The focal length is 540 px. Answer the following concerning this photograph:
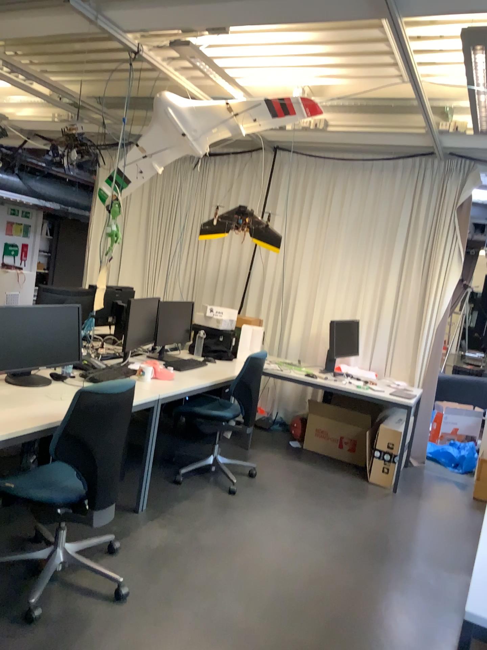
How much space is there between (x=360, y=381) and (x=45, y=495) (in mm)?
2917

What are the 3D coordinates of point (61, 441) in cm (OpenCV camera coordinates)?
(-77, 50, 226)

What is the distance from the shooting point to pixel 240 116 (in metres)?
3.96

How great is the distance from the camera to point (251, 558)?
2.94 m

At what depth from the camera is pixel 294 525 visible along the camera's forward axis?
11.2 feet

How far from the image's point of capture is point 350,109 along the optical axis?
4523 millimetres

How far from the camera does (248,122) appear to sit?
13.1ft

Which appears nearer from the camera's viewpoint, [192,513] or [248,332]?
[192,513]

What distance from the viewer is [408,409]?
4.45 m

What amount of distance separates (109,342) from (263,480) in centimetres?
161

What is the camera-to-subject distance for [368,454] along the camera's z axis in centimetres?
448

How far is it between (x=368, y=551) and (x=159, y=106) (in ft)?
10.4

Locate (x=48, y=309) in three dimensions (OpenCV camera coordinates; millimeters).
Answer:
(-1128, -76, 3104)

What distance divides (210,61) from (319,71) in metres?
1.09

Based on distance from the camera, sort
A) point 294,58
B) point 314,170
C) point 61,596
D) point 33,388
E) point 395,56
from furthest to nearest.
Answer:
point 314,170 > point 294,58 > point 395,56 > point 33,388 > point 61,596

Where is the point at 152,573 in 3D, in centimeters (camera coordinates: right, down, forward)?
(-45, 122, 264)

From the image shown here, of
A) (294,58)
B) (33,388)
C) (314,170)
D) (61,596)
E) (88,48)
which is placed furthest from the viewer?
(314,170)

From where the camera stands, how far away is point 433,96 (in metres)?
4.19

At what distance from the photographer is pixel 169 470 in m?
3.94

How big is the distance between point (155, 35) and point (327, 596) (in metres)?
3.33

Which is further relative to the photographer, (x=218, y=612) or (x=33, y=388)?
(x=33, y=388)

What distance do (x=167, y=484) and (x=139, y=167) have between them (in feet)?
8.05
